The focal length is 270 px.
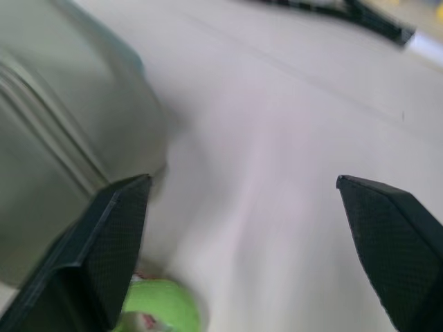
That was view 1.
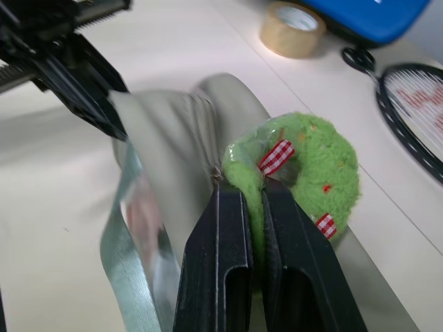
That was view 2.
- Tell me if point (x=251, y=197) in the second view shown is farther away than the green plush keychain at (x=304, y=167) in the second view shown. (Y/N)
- N
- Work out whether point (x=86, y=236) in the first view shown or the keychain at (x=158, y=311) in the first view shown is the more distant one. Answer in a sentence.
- Depth comparison of point (x=86, y=236) in the first view shown and the keychain at (x=158, y=311) in the first view shown: the farther is the keychain at (x=158, y=311) in the first view shown.
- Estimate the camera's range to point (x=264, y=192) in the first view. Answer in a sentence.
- The z-distance from the camera to point (x=264, y=192) in the first view is 9.8in.
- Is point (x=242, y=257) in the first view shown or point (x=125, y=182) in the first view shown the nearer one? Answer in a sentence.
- In the depth comparison of point (x=242, y=257) in the first view shown and point (x=125, y=182) in the first view shown, the closer one is point (x=125, y=182) in the first view shown.
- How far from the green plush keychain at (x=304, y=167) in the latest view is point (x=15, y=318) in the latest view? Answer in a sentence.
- A string stretched from point (x=15, y=318) in the latest view to the green plush keychain at (x=304, y=167) in the latest view would measure 9.1in.
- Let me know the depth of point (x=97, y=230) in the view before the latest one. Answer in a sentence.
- The photo places point (x=97, y=230) in the view before the latest one at a depth of 2.4in.
